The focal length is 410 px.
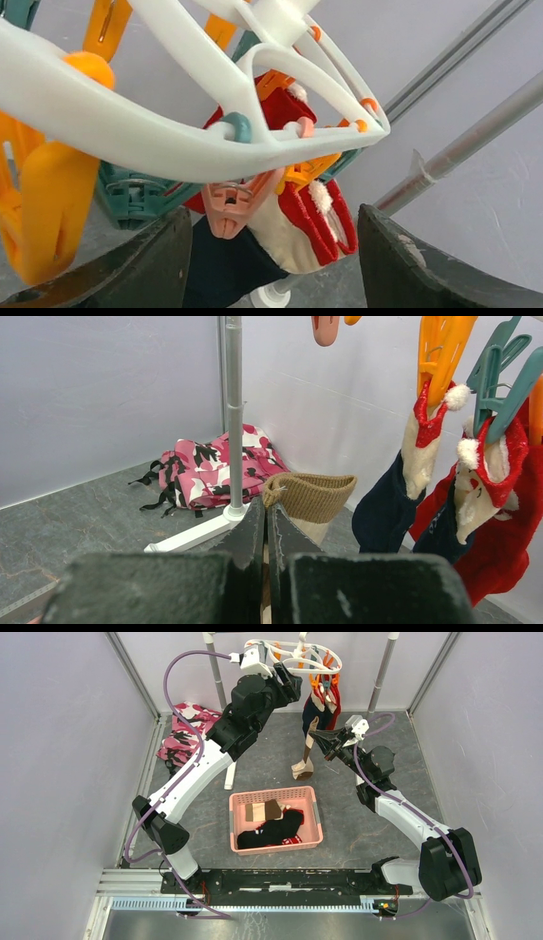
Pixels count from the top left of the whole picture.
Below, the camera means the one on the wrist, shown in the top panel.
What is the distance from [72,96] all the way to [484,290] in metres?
0.09

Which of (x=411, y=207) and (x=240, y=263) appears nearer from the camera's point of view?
(x=240, y=263)

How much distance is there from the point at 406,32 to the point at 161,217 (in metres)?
0.61

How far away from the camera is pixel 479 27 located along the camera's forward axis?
2.186 feet

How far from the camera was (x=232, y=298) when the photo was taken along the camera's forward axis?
31.2 cm

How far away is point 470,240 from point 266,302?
1.190ft

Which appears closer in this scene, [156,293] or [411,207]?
[156,293]

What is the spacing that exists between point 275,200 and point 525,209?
1.736ft

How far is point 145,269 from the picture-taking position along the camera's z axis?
9.7 centimetres

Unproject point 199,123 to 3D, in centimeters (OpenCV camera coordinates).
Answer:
(-11.7, -5.0, 67.6)

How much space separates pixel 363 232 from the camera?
0.13 m

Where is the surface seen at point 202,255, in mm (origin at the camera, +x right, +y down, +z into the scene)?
(-53, 76, 308)

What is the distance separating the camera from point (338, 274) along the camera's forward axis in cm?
74.0

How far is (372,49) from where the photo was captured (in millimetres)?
658

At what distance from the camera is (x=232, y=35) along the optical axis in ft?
0.62

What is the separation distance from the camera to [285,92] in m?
0.25

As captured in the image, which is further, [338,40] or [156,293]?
[338,40]
